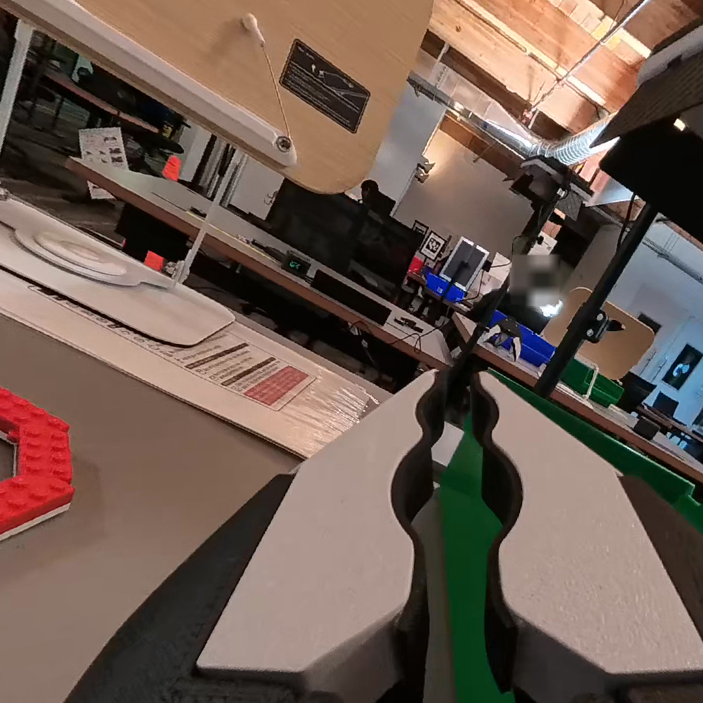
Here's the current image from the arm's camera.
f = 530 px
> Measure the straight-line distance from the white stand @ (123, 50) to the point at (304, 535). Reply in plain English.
Straight-line distance, the white stand @ (123, 50) to the point at (304, 535): 43 cm.
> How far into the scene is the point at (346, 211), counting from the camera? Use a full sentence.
The estimated depth of the point at (346, 211) from the camera is 289 cm.
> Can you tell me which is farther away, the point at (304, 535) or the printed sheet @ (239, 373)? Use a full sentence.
Measured from the camera, the farther of the point at (304, 535) and the printed sheet @ (239, 373) is the printed sheet @ (239, 373).
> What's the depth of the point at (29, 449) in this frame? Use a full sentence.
From the lens, the point at (29, 449) is about 23 cm away.
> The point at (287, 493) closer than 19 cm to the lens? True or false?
true
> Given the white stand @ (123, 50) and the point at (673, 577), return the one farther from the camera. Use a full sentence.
Of the white stand @ (123, 50) and the point at (673, 577), the one farther from the camera is the white stand @ (123, 50).
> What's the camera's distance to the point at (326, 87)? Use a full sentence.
From the viewpoint of this photo, the point at (326, 87) is 49 cm away.
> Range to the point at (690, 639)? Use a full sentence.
The point at (690, 639) sits 6 cm from the camera.
